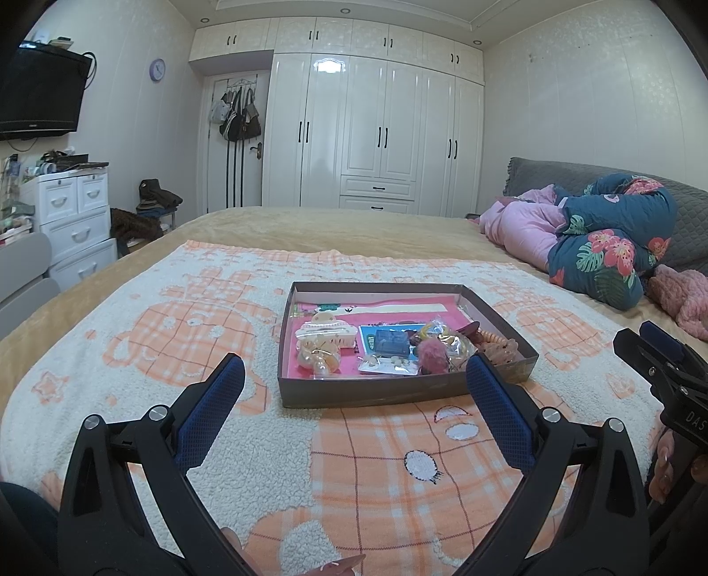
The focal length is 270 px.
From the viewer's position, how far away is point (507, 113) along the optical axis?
2.079 m

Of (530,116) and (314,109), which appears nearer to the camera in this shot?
(530,116)

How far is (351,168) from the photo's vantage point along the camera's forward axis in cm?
259.7

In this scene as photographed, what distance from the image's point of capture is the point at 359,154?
255.5 centimetres

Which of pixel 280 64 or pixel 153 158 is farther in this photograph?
pixel 280 64

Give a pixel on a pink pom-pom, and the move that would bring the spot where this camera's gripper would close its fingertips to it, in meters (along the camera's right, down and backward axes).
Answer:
(432, 357), offset (0.083, 0.044, -0.140)

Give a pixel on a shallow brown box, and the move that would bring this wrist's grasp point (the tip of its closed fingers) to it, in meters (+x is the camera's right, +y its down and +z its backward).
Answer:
[401, 392], offset (0.046, 0.072, -0.116)

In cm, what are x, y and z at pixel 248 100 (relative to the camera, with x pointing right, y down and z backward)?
(-123.9, -214.6, -254.1)

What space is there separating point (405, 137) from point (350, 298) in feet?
8.662

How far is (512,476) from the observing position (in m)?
0.155

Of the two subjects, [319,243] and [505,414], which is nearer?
[505,414]

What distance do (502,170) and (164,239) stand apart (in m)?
2.876

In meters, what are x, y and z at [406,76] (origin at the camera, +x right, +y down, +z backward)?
(0.562, -2.182, -2.257)

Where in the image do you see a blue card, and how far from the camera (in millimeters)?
(390, 344), 315 millimeters

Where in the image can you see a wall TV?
(40, 92)

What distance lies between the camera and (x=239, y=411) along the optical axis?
0.217 meters

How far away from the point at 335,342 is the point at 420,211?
275.6 cm

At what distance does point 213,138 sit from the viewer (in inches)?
106.45

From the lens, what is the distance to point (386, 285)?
1.493 feet

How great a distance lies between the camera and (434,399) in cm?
26.0

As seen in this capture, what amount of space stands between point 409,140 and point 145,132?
8.475 ft
